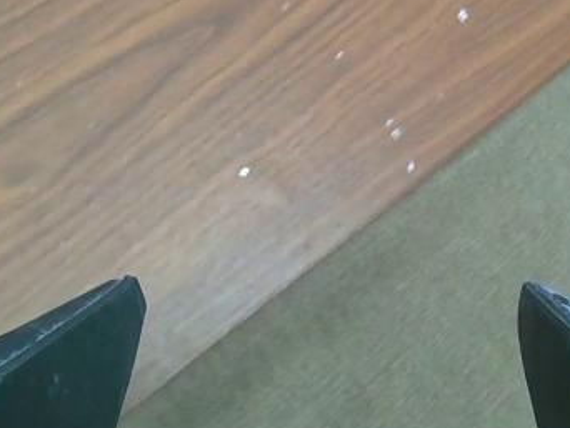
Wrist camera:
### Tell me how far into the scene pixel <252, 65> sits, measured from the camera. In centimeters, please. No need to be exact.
33 centimeters

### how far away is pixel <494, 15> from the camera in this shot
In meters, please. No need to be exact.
0.37 meters

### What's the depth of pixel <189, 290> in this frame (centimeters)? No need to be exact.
29 centimeters

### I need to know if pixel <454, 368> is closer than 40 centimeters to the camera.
yes

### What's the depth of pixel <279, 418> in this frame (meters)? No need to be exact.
0.28 meters

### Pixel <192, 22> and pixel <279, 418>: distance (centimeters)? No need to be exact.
19 centimeters

